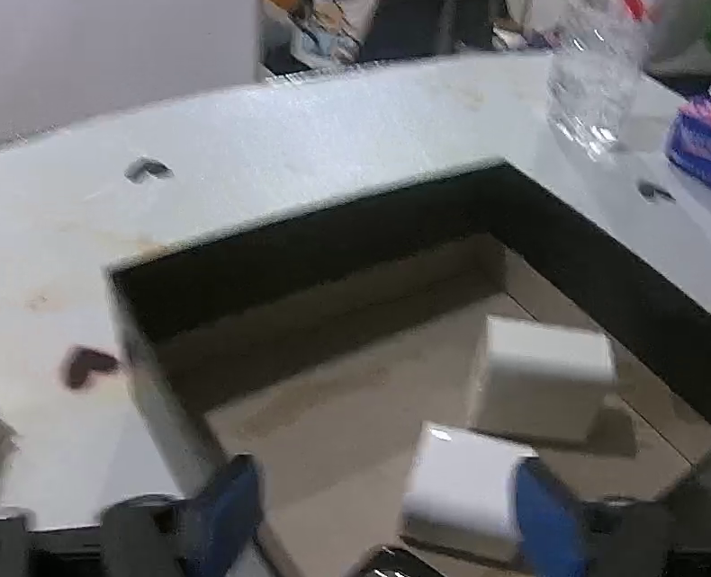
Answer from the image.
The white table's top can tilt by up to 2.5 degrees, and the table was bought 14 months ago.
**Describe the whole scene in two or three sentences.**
An open box with dark upper walls and a tan interior sits on a white table, holding white blocky objects and a shiny black item. Dark heart shapes decorate the tabletop, and a clear, crinkly plastic item and a purple package sit near its far right side. Blue-tipped gripper fingers show along the bottom edge.

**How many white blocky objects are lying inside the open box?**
Two white objects

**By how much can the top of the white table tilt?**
The table's top can tilt by up to 2.5 degrees.

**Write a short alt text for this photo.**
A gripper reaches toward white blocky objects in an open, dark-walled box on a white table with heart shapes.

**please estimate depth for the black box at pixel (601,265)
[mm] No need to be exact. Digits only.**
288

